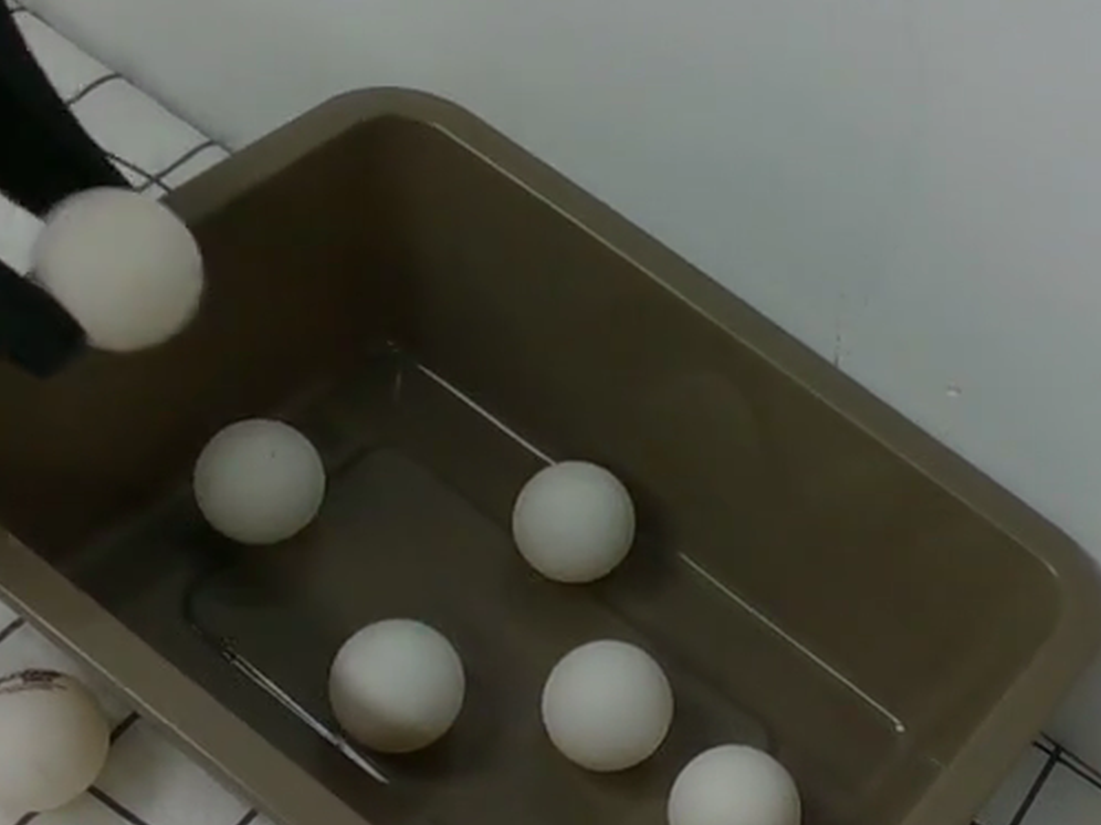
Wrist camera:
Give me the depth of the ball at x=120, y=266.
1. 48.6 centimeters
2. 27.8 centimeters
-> 1
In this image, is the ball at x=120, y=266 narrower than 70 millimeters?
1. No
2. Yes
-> 2
